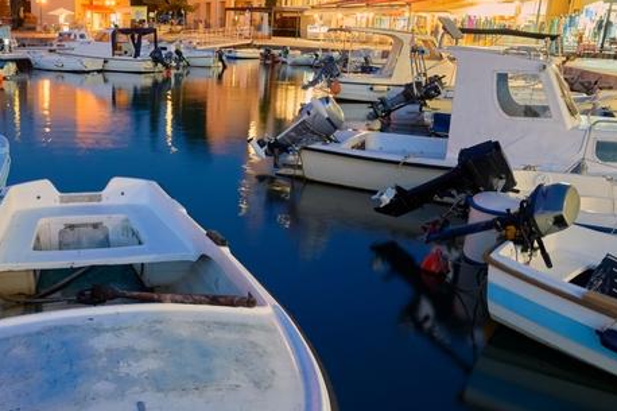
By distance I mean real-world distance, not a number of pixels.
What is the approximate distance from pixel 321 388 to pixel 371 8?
153 feet

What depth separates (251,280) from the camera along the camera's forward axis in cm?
534

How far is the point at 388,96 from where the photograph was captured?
2473 centimetres

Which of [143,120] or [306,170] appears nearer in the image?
[306,170]

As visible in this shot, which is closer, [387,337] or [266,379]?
[266,379]

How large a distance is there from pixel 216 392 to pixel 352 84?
23.0m

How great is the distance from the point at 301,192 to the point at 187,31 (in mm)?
59238

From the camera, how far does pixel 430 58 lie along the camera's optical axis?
27789mm

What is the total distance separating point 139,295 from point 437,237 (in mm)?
5687

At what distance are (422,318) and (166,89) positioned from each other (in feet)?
93.9

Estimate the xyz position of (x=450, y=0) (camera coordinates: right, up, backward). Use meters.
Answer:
(7.93, 11.96, -41.60)

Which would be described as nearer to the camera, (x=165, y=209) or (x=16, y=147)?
(x=165, y=209)

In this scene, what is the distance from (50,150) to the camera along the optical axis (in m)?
18.5

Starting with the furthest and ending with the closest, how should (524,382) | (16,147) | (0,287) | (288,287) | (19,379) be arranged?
(16,147), (288,287), (524,382), (0,287), (19,379)

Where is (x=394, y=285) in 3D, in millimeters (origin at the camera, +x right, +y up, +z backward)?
(1204, -1199, -9936)

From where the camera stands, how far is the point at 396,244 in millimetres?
11777

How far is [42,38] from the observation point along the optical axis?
56.9 m

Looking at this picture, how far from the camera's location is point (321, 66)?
34969 mm

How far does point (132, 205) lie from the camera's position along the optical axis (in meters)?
7.76

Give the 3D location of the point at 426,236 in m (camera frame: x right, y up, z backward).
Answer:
(1.71, -0.50, -10.32)

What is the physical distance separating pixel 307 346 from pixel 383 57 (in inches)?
1289

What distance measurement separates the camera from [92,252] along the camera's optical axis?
237 inches

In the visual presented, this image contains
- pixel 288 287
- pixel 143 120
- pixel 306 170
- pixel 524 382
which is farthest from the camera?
pixel 143 120
